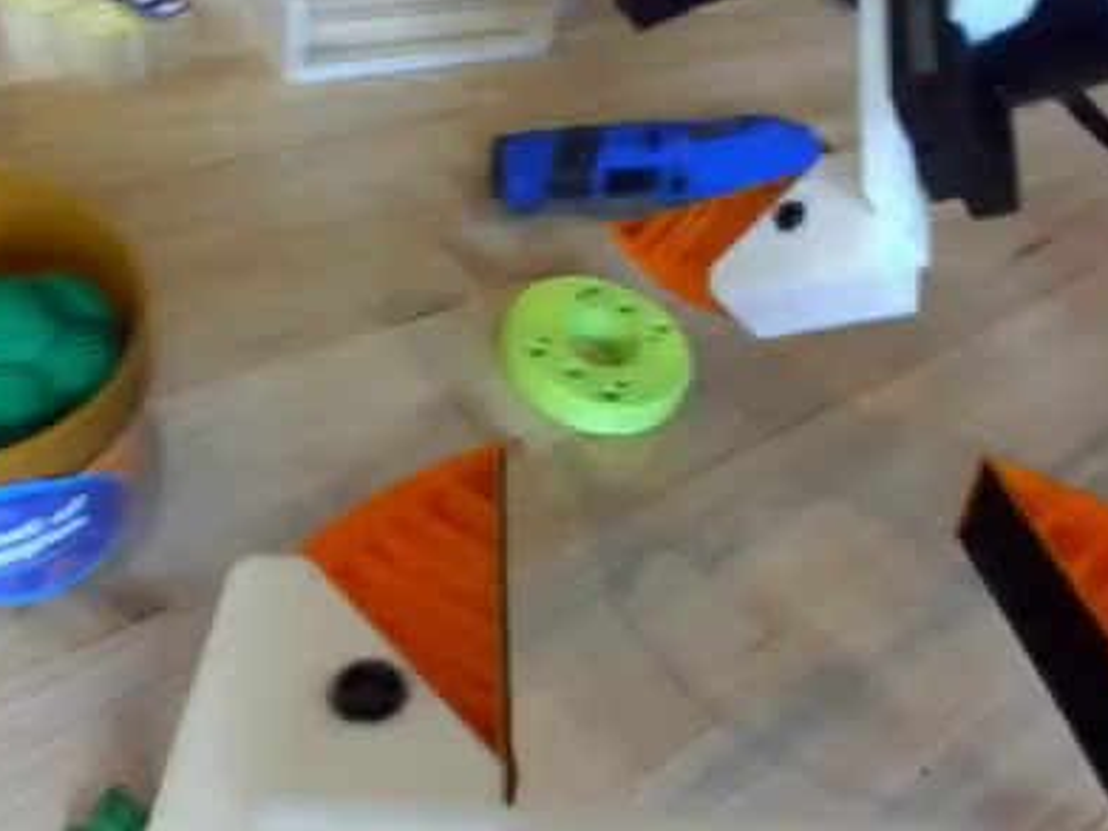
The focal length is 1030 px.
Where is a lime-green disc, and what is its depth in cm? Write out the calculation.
Location: (593, 350)
Endpoints: (500, 355), (690, 355)
Size in the image = 690 − 500 = 190 px
Physical size ≈ 9.0 cm
Depth = focal length × physical size ÷ size in the image = 1030 × 9.0 ÷ 190 = 48.8 cm
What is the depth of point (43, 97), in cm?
53.2
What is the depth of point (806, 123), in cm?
69.2
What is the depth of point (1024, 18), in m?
0.29
